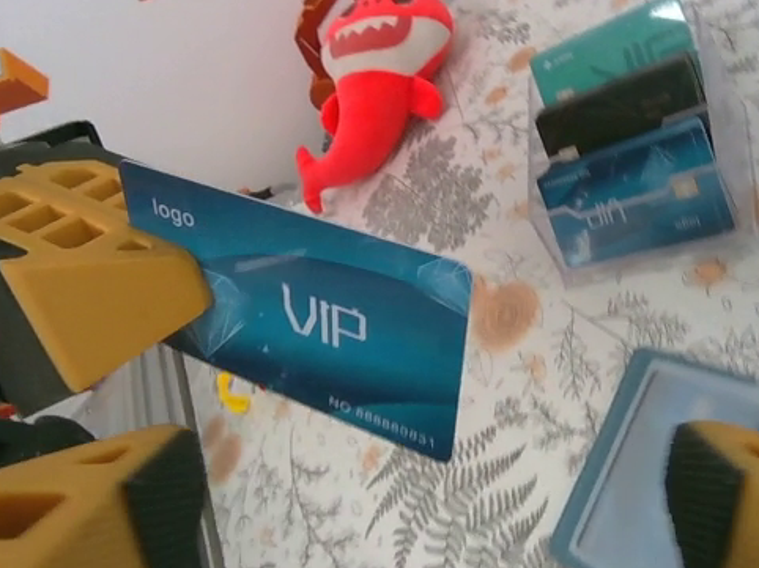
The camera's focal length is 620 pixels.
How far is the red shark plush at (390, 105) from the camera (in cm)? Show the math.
Actual size ≈ 9.8 cm
Edge pixels: (334, 92), (438, 117)
Size in the image = √((438 - 334)² + (117 - 92)²) = 107 px
Depth = focal length · actual size / size in the image = 620 · 9.8 / 107 = 56.8 cm
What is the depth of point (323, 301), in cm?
13.0
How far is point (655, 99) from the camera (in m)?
0.315
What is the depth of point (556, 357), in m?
0.335
